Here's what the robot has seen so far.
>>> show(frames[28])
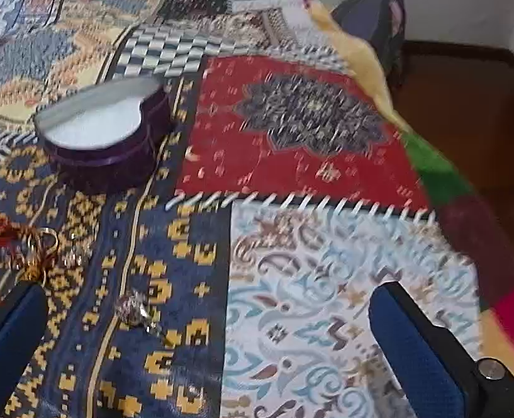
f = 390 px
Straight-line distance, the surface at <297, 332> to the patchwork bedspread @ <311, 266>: 33mm.
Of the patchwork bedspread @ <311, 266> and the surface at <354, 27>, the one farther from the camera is the surface at <354, 27>.
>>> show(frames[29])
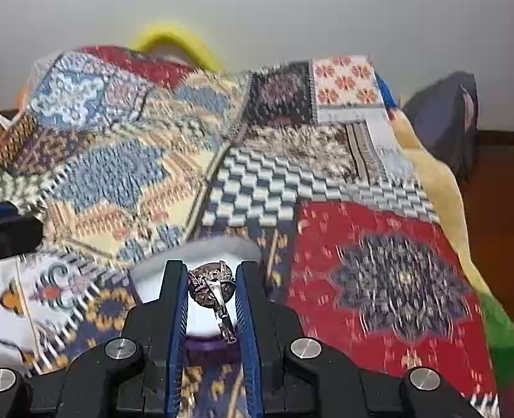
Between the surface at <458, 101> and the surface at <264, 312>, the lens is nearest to the surface at <264, 312>.
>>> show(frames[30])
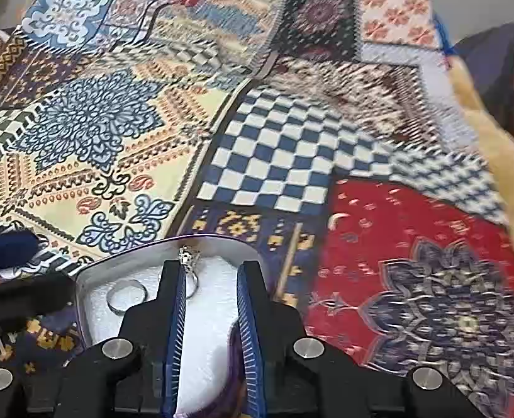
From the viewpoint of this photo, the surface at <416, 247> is 224mm away.
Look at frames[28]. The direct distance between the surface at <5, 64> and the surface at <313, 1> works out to 544mm.
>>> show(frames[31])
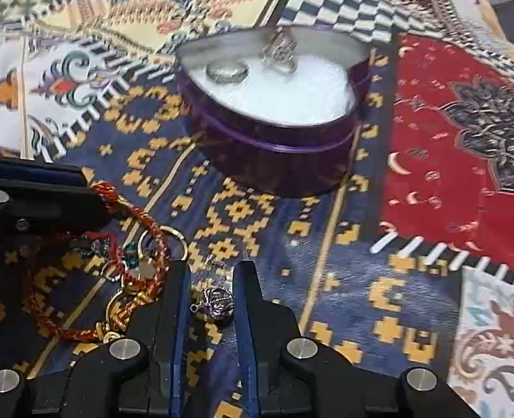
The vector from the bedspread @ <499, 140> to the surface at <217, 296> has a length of 172mm.
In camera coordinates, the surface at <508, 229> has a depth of 145mm.
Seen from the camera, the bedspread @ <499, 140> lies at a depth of 184mm.
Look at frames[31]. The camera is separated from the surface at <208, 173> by 166mm.
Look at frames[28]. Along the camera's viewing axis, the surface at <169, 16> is 626mm out.
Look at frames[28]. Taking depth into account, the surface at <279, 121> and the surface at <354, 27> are 1230mm apart.
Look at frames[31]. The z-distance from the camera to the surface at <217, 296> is 127mm.
